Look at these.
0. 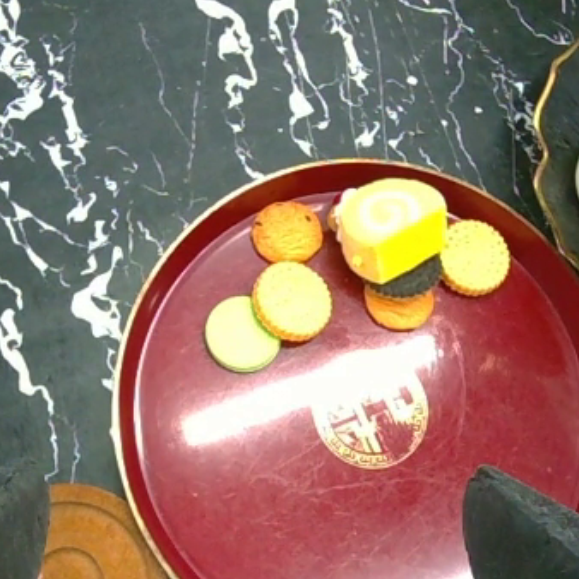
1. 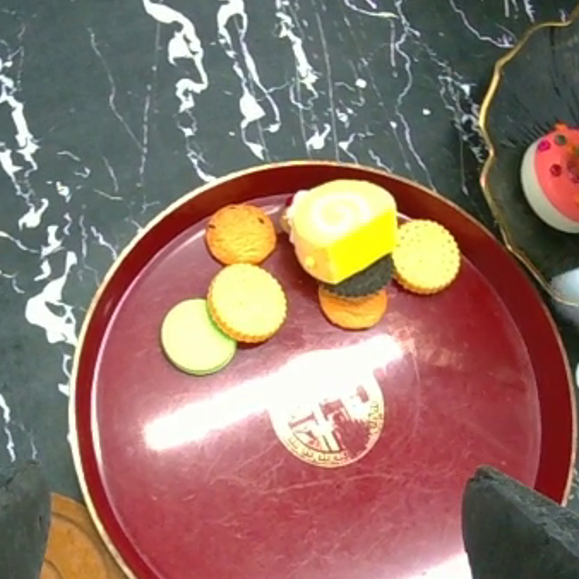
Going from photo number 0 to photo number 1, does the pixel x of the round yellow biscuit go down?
no
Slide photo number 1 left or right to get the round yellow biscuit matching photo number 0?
left
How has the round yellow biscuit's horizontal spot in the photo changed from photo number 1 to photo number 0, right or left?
left
